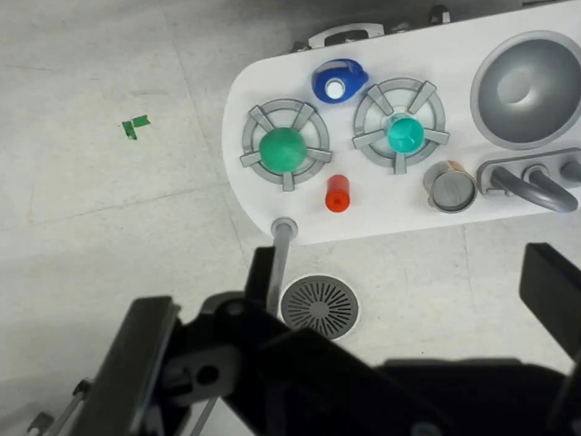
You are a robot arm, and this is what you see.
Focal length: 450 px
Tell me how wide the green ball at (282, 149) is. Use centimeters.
Approx. 6.6 cm
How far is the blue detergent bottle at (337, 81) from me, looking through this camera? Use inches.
Approx. 21.6 in
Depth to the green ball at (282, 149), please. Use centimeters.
Approx. 61.7 cm
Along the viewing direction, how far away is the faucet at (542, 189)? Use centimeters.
Approx. 58.7 cm
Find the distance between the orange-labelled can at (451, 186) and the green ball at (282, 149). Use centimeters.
Approx. 24.3 cm
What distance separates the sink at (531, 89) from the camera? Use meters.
Approx. 0.672 m
